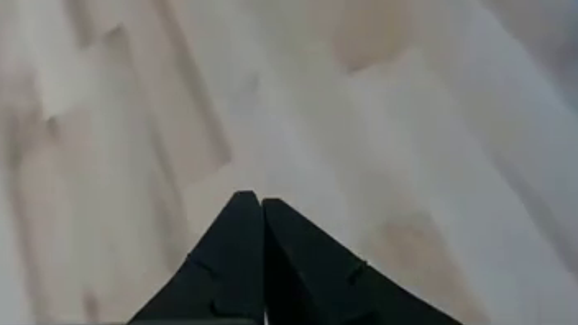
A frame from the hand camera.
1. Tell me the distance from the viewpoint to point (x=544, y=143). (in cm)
~29.4 centimeters
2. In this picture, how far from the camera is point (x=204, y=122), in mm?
~360 millimeters
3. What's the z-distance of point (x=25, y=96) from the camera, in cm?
~41.9 centimeters
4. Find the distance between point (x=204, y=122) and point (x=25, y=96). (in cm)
~17.6 centimeters
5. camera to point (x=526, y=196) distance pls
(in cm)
~29.0 centimeters
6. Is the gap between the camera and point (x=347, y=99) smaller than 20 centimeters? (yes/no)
no
